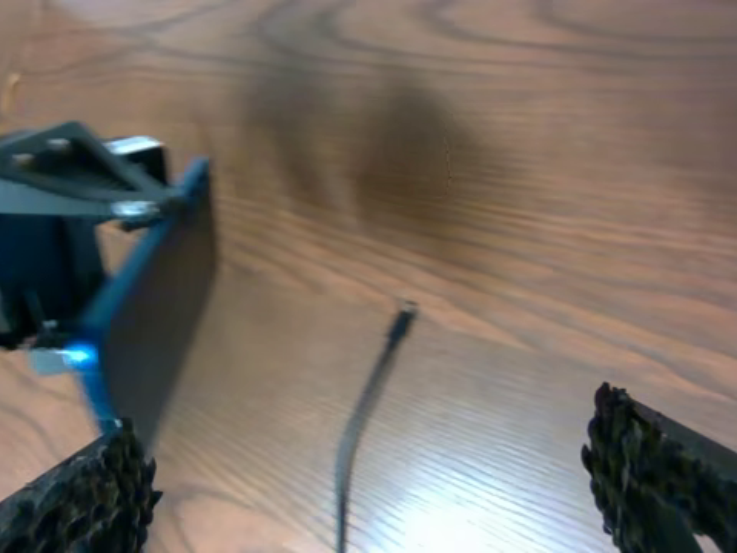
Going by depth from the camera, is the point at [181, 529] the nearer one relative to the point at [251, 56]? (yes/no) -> yes
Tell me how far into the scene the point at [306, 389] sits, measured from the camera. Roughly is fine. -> 40 cm
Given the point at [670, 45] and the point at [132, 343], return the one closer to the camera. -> the point at [132, 343]
